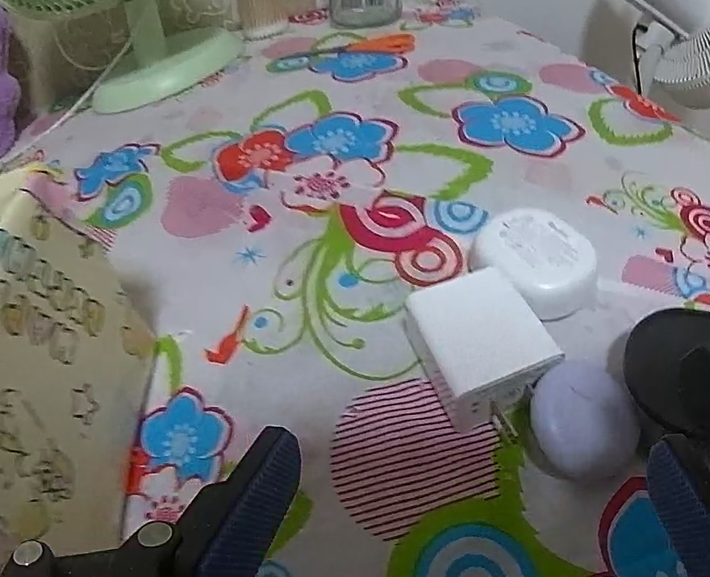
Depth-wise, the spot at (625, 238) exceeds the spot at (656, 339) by 0.061 metres.
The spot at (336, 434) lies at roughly 0.167 metres from the camera.
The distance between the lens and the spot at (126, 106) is 0.423 metres.
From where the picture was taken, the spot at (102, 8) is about 0.347 metres away.
